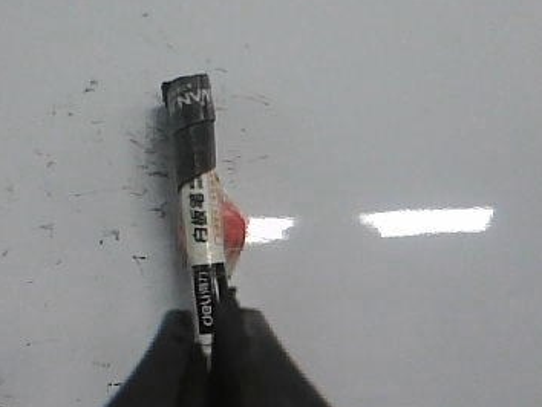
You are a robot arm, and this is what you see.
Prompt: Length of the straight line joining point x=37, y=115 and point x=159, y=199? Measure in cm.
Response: 6.7 cm.

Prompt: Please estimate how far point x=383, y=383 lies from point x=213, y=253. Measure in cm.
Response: 9.8 cm.

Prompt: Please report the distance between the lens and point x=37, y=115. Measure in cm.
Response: 32.9 cm.

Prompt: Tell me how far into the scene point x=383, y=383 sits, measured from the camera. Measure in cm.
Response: 33.4 cm.

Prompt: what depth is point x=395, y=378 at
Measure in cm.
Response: 33.4 cm.

